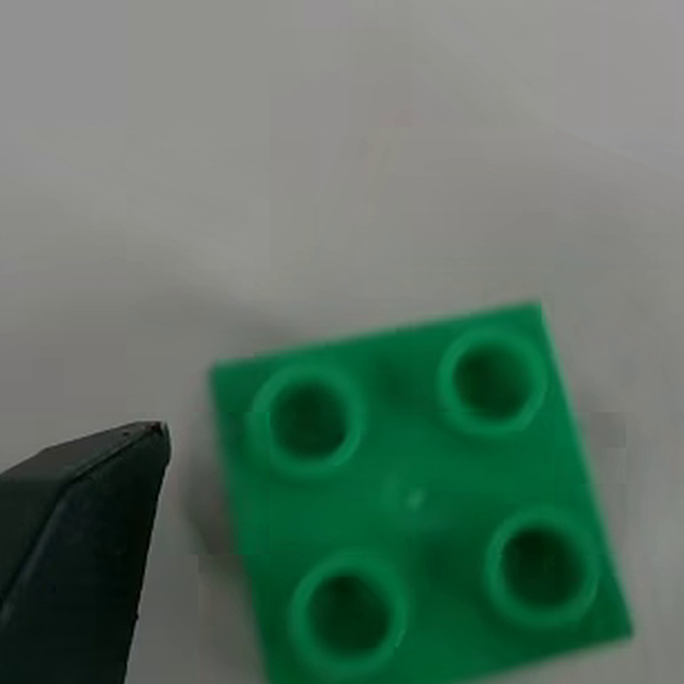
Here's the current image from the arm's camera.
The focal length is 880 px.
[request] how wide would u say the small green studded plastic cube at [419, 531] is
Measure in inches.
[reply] 1.4 inches
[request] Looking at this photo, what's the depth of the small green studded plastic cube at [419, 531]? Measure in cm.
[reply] 8.7 centimeters
